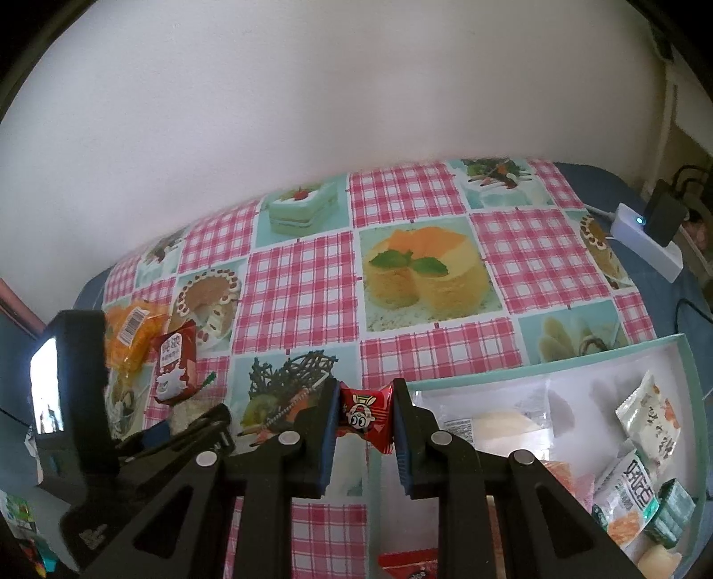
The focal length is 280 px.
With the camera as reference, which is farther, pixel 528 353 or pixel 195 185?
pixel 195 185

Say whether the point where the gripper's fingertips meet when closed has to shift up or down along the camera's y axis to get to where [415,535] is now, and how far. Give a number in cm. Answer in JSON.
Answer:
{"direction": "down", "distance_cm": 8.4}

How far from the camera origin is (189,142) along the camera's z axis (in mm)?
271

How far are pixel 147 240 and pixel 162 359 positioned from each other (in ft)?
1.117

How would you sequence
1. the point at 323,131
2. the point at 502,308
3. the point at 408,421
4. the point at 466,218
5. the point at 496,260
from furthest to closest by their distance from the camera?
the point at 323,131 → the point at 466,218 → the point at 496,260 → the point at 502,308 → the point at 408,421

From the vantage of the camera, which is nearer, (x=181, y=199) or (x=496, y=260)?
(x=496, y=260)

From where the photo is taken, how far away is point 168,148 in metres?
0.271

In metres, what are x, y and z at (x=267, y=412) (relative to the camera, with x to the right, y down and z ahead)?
(-0.073, 0.077, 0.196)

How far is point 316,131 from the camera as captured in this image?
0.286 metres

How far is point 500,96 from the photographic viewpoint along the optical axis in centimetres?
23.3

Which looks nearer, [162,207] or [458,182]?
[458,182]

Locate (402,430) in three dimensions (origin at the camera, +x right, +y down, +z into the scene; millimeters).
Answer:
(14, 39, 85)

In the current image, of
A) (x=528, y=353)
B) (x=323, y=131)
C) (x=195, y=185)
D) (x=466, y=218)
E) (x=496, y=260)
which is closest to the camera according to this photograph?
(x=528, y=353)

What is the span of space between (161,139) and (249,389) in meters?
0.373

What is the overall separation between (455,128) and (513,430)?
34.3cm

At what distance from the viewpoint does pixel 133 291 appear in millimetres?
322

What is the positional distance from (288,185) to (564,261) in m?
0.351

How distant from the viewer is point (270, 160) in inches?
12.35

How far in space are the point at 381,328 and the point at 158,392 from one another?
0.700 feet

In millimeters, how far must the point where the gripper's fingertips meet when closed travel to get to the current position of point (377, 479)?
61

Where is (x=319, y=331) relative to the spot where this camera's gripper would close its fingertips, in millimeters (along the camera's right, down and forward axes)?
(-36, -22, 94)

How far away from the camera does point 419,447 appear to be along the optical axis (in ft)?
0.241

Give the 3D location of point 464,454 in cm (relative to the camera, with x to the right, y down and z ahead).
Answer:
(2.9, 4.0, 6.7)

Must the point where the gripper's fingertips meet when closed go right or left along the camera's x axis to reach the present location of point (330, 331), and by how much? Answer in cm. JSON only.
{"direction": "left", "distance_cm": 2.6}

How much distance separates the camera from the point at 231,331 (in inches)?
9.59

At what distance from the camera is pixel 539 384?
15.4cm

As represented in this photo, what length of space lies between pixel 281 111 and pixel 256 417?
0.338 m
